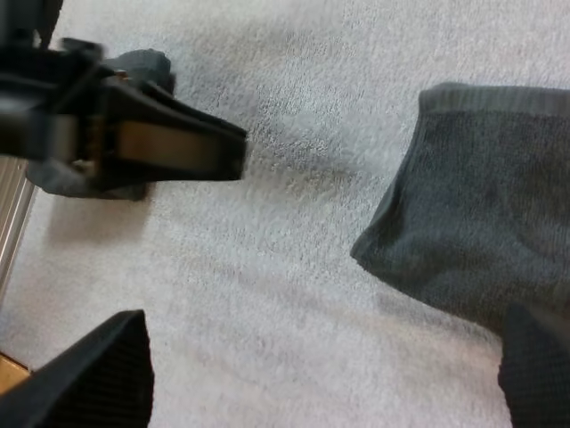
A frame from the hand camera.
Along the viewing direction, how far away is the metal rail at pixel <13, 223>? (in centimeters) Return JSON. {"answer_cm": 62}
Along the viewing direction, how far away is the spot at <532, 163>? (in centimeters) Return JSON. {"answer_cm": 33}
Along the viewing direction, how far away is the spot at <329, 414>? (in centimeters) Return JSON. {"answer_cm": 38}
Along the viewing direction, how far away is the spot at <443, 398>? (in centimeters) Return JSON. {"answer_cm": 34}
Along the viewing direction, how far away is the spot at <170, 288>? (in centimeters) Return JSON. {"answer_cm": 48}
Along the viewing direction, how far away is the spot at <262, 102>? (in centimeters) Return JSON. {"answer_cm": 47}
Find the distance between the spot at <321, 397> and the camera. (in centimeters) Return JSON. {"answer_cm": 38}
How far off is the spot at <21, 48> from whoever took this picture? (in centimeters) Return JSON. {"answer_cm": 28}
